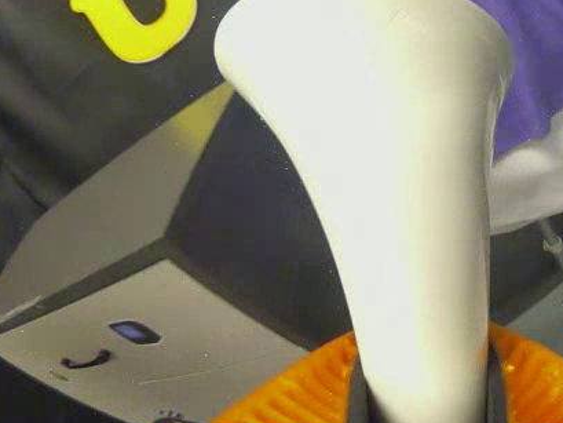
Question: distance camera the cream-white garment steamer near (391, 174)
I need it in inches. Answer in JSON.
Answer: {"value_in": 4.1}

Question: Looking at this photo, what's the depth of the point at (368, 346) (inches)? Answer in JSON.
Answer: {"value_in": 4.4}

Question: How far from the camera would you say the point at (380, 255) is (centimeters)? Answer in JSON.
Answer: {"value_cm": 10.6}

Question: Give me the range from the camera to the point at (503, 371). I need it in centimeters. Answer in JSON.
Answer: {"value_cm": 10.1}

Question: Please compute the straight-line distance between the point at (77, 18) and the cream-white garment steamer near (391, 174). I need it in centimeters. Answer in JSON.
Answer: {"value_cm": 99.8}

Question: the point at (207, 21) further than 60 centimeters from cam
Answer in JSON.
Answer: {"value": true}

